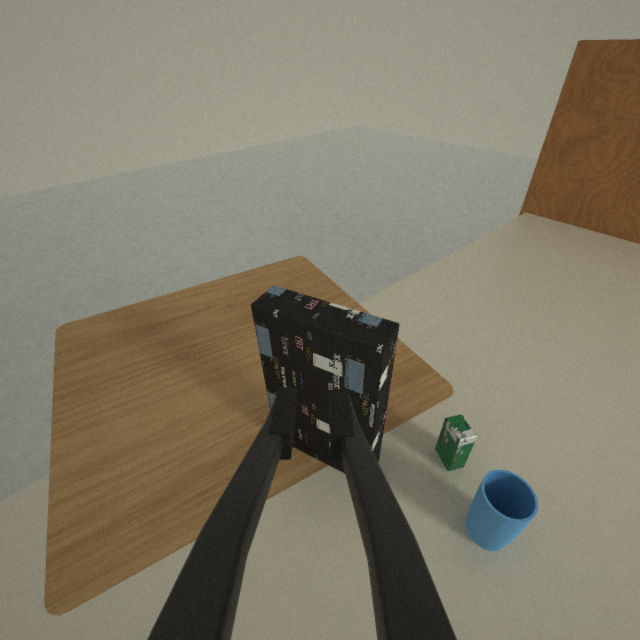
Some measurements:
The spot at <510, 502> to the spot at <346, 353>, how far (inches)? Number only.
7.2

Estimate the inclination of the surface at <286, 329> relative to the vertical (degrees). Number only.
0

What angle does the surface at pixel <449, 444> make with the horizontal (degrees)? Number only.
90

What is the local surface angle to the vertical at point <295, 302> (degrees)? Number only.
90

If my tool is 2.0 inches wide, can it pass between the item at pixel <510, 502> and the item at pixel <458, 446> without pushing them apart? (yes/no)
No

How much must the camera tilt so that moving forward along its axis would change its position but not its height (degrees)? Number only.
39

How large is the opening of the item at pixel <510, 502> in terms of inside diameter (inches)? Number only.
1.3

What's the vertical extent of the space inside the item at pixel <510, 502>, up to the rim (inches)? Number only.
2.2

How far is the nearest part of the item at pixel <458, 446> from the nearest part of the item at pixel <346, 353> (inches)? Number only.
2.2

